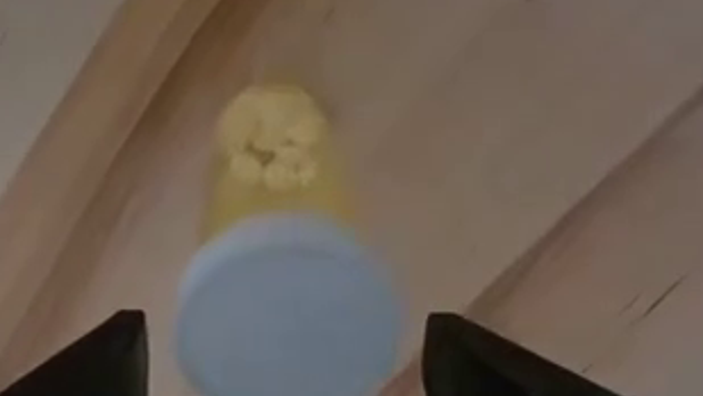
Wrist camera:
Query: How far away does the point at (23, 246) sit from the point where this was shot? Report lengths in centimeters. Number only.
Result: 14.0
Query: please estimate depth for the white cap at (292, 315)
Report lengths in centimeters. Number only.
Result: 8.0
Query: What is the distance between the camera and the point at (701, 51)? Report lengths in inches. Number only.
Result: 5.5
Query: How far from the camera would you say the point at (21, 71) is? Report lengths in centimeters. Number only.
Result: 12.4
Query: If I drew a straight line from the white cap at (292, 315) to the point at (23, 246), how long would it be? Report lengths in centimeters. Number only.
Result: 8.4
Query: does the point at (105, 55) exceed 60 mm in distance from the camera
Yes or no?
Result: yes
